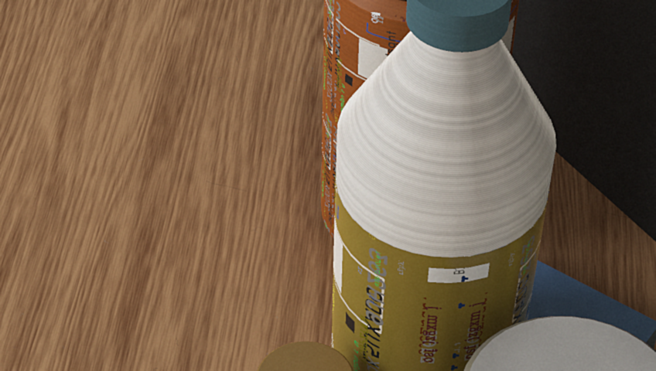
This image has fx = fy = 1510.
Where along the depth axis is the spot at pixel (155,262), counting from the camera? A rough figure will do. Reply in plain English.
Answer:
Somewhere near 24 inches.
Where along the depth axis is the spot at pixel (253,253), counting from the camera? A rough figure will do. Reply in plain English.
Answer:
Somewhere near 24 inches.
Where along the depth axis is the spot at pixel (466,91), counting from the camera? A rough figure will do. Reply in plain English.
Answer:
Somewhere near 17 inches.
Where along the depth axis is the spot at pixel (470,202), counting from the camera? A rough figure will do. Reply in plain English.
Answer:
Somewhere near 18 inches.
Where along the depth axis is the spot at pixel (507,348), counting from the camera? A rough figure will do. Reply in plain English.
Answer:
Somewhere near 18 inches.
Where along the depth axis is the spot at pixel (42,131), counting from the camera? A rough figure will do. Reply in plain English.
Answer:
Somewhere near 26 inches.
